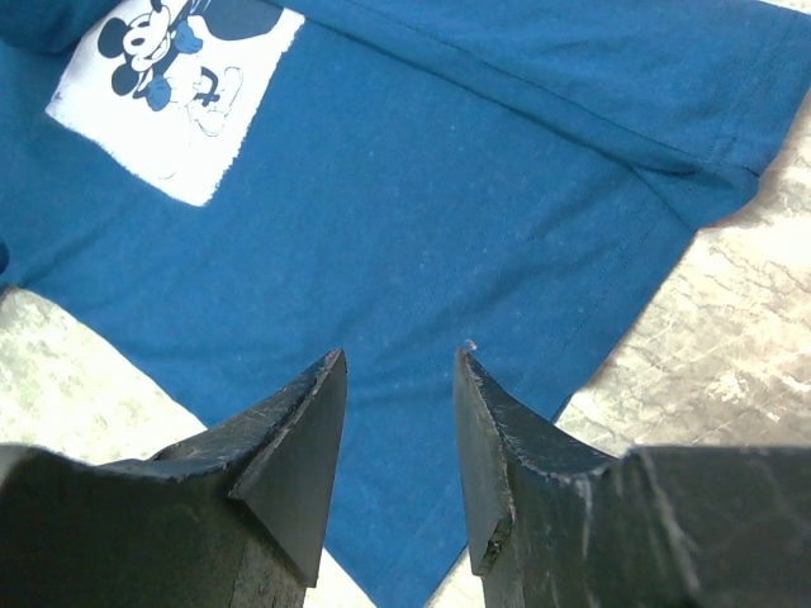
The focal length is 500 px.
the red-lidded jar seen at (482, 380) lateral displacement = no red-lidded jar in view
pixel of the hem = (615, 304)
